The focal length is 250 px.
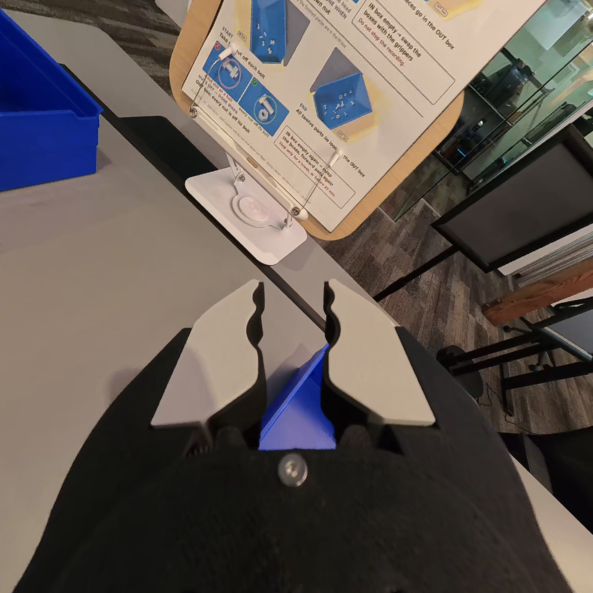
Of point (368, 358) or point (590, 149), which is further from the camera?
point (590, 149)

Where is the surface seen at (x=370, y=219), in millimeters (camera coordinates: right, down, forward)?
(704, -737, 2378)

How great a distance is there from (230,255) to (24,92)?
1.186 feet

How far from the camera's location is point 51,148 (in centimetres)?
30.1

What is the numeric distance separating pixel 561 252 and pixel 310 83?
437.5cm

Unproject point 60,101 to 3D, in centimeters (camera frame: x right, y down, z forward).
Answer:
(-31.6, -26.1, 33.3)

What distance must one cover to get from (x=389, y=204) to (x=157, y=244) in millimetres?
2910

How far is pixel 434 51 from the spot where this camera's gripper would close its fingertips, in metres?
0.32

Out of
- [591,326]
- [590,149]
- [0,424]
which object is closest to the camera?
[0,424]

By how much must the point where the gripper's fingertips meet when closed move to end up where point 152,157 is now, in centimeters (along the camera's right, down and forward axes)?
(-25.8, -24.4, 30.2)

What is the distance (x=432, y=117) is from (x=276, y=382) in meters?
0.38

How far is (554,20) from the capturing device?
3.62m

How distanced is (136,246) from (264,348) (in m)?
0.23

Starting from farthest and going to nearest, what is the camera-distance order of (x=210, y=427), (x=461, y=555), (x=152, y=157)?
(x=152, y=157)
(x=210, y=427)
(x=461, y=555)

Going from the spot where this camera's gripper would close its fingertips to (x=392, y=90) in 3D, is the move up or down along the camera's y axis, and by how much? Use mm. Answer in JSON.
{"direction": "up", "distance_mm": 226}

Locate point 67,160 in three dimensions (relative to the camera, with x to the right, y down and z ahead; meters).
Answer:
(-0.302, -0.179, 0.328)

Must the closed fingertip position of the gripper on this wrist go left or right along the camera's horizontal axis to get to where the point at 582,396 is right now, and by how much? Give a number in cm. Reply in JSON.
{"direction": "right", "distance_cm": 325.7}

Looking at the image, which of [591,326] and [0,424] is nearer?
[0,424]

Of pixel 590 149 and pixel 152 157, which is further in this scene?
pixel 590 149

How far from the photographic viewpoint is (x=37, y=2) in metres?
1.59

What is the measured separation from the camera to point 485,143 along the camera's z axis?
472.5 cm

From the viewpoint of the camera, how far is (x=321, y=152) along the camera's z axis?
0.32 metres

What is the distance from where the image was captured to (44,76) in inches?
12.77

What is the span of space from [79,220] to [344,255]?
168.7cm

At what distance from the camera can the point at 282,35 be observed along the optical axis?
0.29 m

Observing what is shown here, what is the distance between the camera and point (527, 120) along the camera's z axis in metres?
4.21

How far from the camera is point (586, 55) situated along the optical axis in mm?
3492
